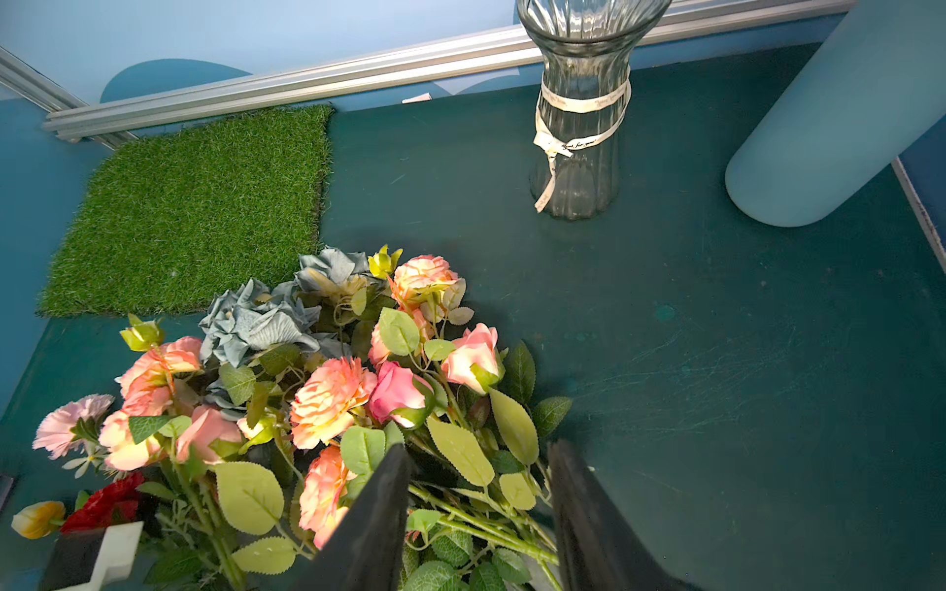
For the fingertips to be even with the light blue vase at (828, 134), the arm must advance 20.3 centimeters.
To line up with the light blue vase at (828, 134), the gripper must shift right.
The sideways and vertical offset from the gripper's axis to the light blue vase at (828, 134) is 25.7 centimeters to the right and 6.8 centimeters up.
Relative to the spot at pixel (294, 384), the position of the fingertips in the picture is lower.
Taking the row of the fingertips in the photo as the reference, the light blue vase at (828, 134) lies above it.
